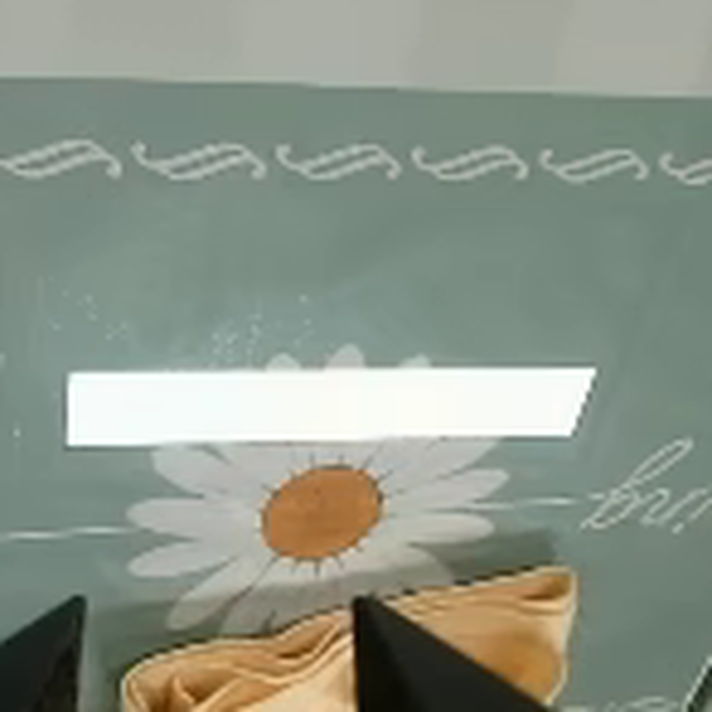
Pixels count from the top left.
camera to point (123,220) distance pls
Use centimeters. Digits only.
29

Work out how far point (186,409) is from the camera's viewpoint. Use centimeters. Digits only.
33

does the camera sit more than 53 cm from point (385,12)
No

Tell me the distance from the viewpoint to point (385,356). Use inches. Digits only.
14

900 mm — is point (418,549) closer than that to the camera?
Yes

